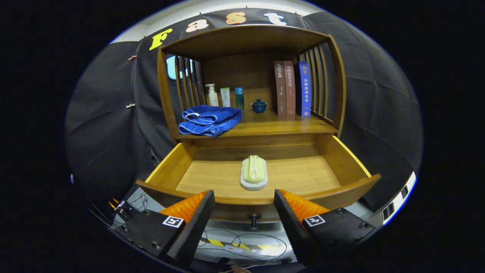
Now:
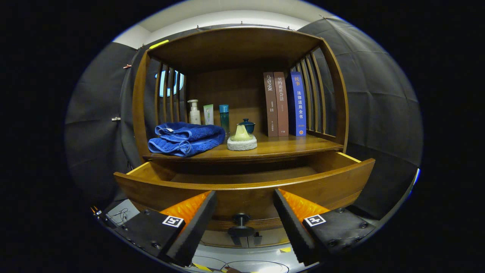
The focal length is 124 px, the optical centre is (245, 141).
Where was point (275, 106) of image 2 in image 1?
[284, 90]
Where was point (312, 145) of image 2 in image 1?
[314, 127]
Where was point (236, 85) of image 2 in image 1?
[248, 68]
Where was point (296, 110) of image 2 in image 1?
[302, 95]
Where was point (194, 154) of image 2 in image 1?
[221, 133]
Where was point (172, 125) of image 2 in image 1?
[197, 109]
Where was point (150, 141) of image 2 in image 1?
[180, 125]
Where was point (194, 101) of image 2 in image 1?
[211, 85]
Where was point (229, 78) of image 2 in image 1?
[241, 62]
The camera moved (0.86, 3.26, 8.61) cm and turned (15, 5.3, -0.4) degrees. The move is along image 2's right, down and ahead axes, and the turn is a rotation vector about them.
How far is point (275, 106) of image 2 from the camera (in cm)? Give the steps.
Same point in image 1: (284, 90)
Lens distortion: too large to triangulate
Depth: about 39.5 cm
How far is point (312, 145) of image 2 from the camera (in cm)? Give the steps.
Same point in image 1: (314, 127)
Lens distortion: too large to triangulate
Depth: about 27.9 cm
